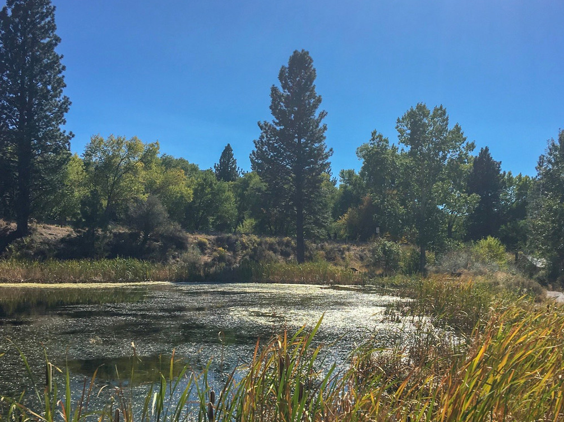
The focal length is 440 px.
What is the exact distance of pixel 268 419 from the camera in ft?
9.42

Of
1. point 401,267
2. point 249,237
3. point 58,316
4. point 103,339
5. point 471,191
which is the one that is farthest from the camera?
point 471,191

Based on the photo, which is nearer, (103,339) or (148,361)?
(148,361)

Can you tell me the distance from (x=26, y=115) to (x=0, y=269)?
1403 cm

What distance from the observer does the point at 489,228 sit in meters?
44.7

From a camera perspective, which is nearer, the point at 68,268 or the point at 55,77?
the point at 68,268

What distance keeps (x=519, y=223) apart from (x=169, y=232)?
31.6m

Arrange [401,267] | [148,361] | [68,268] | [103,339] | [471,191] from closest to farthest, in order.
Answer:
[148,361], [103,339], [68,268], [401,267], [471,191]

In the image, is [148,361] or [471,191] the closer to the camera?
[148,361]

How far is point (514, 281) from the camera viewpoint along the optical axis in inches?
525

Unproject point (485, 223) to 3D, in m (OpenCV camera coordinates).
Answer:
(20.47, 1.30, 44.70)

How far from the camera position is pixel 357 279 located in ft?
69.1

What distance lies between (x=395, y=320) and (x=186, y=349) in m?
4.24

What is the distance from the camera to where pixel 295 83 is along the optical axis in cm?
3225

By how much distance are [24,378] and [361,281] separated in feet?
56.6

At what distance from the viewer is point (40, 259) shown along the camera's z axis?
2517 cm

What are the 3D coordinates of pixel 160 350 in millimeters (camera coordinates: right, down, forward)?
(-1745, 1999, 6330)

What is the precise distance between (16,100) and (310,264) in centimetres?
2068

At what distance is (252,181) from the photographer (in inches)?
2299

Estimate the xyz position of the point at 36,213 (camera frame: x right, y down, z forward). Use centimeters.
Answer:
(-1641, 19, 2970)

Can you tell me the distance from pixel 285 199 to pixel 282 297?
58.9ft

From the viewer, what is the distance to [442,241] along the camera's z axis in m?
27.7

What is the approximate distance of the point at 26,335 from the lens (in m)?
7.27
